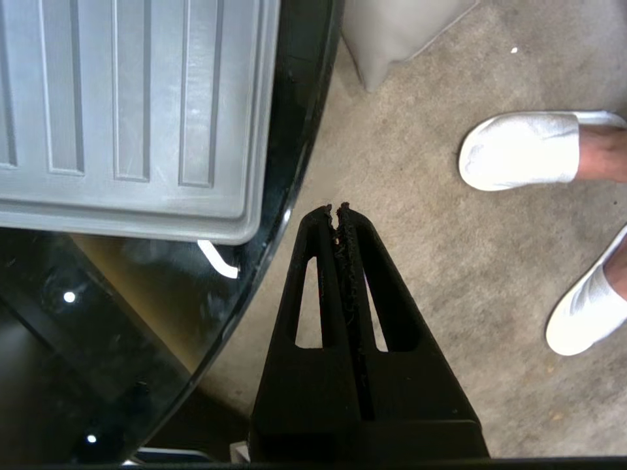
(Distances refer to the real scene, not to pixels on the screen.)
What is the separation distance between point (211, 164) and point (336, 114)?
1.406ft

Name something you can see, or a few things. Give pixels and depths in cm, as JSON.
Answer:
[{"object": "ribbed lid", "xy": [71, 111], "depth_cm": 20.1}]

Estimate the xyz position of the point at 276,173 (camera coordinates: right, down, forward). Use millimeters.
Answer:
(-20, -33, 224)

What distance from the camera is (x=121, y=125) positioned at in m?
0.21

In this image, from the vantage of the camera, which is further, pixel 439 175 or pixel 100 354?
pixel 439 175

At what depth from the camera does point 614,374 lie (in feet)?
2.65

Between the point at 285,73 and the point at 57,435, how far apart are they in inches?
10.62

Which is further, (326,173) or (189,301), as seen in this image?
(326,173)

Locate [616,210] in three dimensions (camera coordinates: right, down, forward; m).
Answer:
(0.495, -0.040, 0.706)

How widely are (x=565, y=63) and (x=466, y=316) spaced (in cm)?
41.9

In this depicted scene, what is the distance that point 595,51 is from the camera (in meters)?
0.62

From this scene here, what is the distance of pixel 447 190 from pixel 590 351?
427 mm

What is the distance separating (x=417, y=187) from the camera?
0.66 meters

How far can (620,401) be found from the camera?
83.1 cm

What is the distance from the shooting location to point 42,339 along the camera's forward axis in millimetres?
243

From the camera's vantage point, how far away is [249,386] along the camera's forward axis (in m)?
0.74

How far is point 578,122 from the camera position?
61.8cm

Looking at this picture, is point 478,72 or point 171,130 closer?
point 171,130
